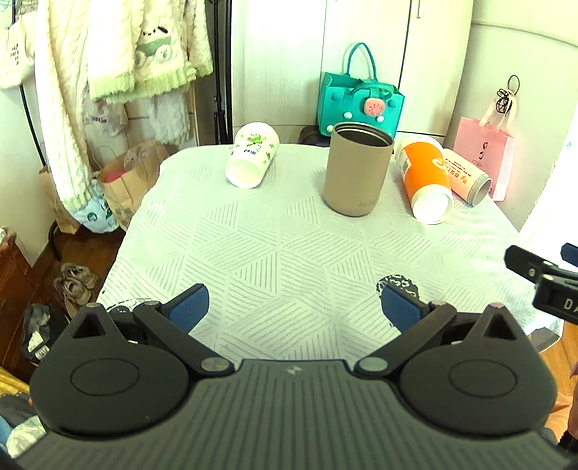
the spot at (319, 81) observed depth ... 37.0 inches
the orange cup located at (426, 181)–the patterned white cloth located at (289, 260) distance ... 8.3 inches
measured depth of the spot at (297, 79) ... 36.4 inches
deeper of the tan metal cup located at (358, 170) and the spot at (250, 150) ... the spot at (250, 150)
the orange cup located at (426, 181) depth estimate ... 12.8 inches
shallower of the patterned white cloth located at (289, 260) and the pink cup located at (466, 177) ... the patterned white cloth
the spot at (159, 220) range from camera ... 12.2 inches
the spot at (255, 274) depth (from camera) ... 10.3 inches
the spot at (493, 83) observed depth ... 30.9 inches
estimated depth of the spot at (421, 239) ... 12.6 inches
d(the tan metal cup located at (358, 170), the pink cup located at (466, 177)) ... 9.0 inches
